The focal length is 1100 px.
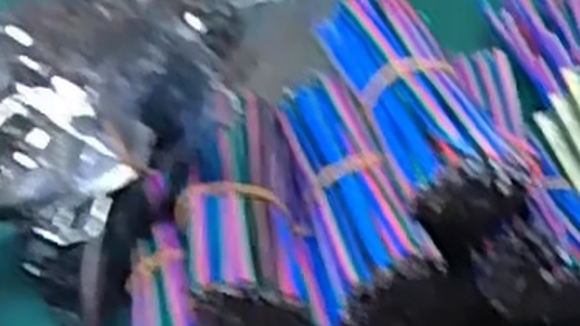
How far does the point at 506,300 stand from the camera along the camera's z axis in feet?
1.269

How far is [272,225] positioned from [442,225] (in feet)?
0.191

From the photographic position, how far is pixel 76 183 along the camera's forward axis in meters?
0.409

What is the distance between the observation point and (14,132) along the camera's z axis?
0.471m

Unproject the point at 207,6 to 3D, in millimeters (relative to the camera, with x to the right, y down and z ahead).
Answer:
(-39, -74, 539)

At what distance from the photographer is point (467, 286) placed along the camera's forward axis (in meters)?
0.383

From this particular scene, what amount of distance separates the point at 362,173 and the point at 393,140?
0.061 feet

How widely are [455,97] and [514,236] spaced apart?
52mm

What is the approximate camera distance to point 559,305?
1.348 feet

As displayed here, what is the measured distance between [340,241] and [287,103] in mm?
72

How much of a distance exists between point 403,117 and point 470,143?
29 mm

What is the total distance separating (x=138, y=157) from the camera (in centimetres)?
39.7

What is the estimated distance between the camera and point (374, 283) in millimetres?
360

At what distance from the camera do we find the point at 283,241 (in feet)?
1.251

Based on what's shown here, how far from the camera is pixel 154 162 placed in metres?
0.399

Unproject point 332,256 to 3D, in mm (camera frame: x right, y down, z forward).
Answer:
(15, 32, 378)

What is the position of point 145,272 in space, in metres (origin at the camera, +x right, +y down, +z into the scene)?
(-0.052, 0.039, 0.403)
